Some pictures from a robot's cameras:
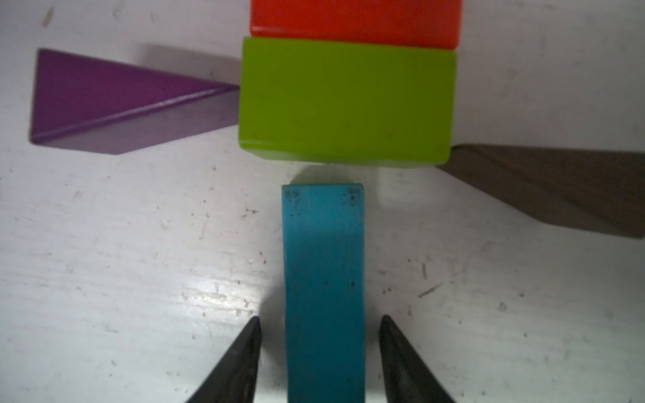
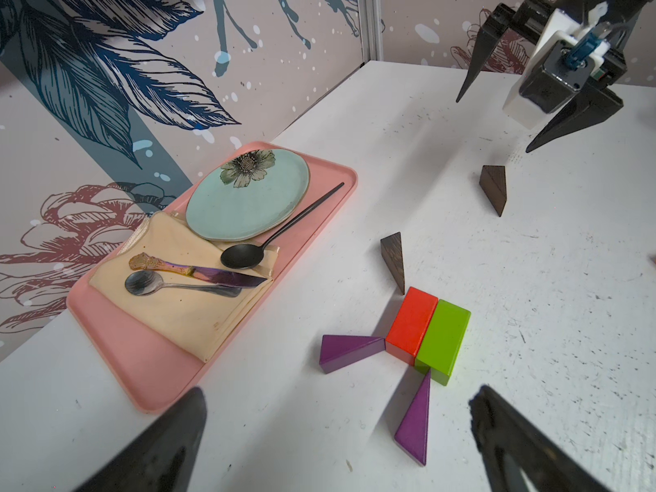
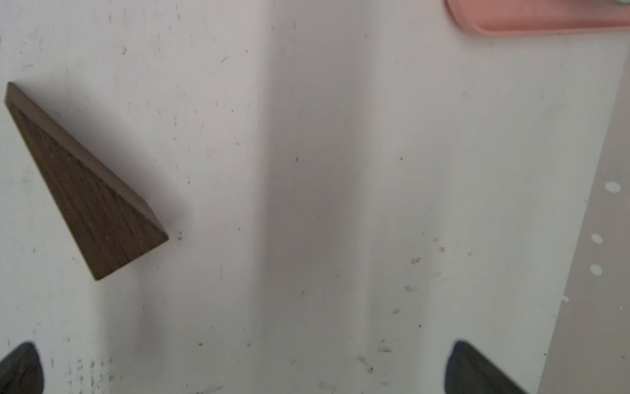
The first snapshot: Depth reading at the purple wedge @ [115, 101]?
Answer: 65 millimeters
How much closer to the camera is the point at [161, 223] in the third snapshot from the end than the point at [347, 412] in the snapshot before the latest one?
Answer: 156 millimeters
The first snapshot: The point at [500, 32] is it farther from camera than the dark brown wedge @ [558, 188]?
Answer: yes
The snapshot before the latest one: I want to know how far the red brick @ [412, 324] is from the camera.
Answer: 255 millimeters
